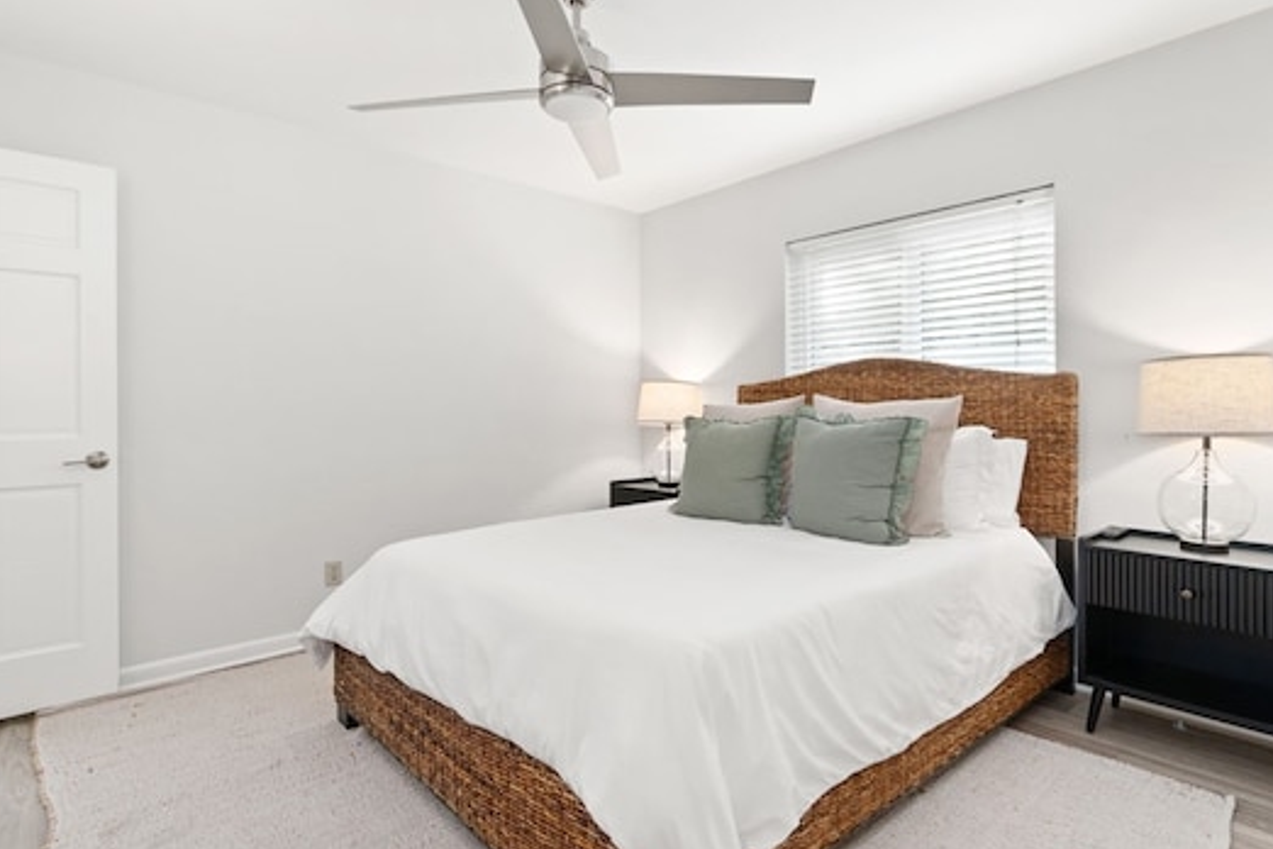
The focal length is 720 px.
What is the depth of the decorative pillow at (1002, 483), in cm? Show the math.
Endpoints: (1008, 437), (999, 528)
Actual size ~ 36.9 cm
Size in the image = sqrt((1008 - 999)**2 + (528 - 437)**2) = 91 px
Distance = focal length * actual size / size in the image = 720 * 36.9 / 91 = 292.0 cm
